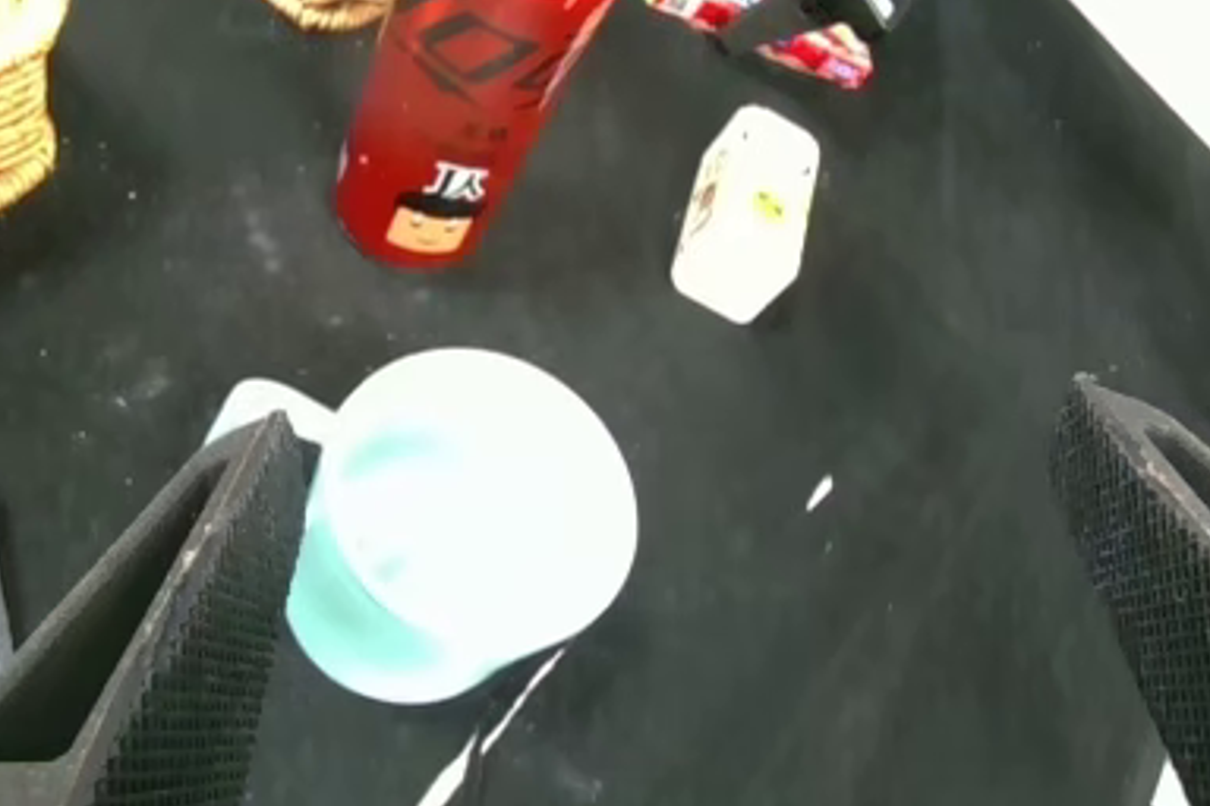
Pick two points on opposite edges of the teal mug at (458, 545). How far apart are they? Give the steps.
Real size ≈ 7.7 cm
Opposite edges: (379, 372), (513, 664)
Size in the image = √((513 − 379)² + (664 − 372)²) = 321 px
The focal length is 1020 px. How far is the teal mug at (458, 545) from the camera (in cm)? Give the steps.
Distance = focal length × real size ÷ size in the image = 1020 × 7.7 ÷ 321 = 24.5 cm
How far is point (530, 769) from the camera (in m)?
0.32
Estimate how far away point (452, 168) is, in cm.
32.7
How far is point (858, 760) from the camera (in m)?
0.38
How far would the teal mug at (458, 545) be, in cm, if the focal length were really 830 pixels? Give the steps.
Distance = focal length × real size ÷ size in the image = 830 × 7.7 ÷ 321 = 19.9 cm
